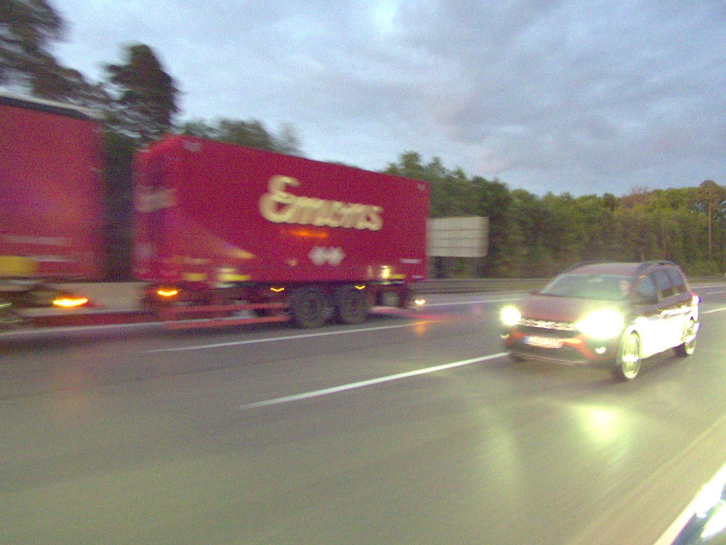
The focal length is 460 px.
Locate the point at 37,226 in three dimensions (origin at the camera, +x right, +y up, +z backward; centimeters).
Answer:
(-531, 72, -740)

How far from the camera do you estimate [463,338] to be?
9757 millimetres

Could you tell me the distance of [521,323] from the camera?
7.15m

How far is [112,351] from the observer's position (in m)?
7.67

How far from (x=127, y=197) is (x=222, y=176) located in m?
1.91

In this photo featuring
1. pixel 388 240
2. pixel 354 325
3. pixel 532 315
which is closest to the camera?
pixel 532 315

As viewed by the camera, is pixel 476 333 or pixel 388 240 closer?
pixel 476 333

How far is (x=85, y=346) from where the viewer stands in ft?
26.6

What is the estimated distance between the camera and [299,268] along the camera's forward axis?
35.3 ft

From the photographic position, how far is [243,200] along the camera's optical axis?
9778 mm

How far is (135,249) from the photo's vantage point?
8.42 meters

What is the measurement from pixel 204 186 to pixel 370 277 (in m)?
4.92

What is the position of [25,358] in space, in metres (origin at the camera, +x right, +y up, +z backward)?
(-5.19, -1.28, -7.01)

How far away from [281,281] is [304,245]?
978 millimetres

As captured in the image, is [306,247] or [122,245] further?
[306,247]

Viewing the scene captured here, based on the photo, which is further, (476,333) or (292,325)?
(292,325)

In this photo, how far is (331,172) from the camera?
37.1ft

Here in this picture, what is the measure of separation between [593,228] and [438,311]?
7513 cm

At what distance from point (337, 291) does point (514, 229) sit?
189 ft

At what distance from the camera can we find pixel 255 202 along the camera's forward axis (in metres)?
9.98

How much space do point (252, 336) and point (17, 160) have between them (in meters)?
4.95

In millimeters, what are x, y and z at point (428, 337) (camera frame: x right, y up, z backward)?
(1343, -1296, -9614)

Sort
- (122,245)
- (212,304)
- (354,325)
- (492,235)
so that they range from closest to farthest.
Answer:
(122,245) → (212,304) → (354,325) → (492,235)
